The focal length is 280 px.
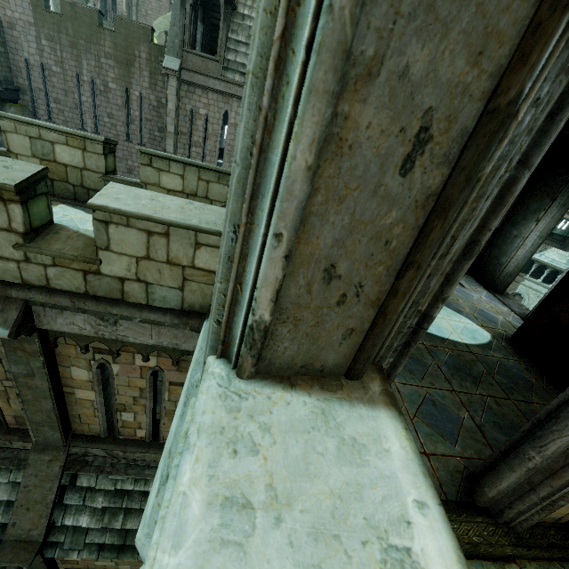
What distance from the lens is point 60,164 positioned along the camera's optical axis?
636 centimetres

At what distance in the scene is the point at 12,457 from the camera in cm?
645

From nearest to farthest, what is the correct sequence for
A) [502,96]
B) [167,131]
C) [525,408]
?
[502,96]
[525,408]
[167,131]

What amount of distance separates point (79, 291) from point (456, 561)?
4.92 metres

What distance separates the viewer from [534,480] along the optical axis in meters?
2.33

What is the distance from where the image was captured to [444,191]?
648 mm

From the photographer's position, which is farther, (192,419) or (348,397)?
(348,397)

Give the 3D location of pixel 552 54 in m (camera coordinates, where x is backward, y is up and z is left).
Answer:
(-0.59, 0.47, -0.55)

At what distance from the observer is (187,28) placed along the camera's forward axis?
53.1ft

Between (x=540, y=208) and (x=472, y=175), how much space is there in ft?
28.1

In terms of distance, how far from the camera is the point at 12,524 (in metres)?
5.79

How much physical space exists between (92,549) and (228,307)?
9231 millimetres

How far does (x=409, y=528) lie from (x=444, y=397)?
3865 mm

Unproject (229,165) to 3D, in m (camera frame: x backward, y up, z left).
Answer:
(-20.08, 8.38, 3.86)

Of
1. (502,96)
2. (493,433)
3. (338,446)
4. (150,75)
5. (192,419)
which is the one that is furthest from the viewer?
(150,75)

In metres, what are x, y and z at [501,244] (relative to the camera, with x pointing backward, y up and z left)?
(-7.64, 1.09, -5.83)

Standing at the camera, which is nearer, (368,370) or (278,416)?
(278,416)

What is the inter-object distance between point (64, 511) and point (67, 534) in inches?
19.6

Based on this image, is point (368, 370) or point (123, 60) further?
point (123, 60)

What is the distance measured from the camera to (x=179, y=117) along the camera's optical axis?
18.2 metres

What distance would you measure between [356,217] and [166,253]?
145 inches

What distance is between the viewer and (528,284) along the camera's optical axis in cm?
3678

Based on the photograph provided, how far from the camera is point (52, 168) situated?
21.0 ft
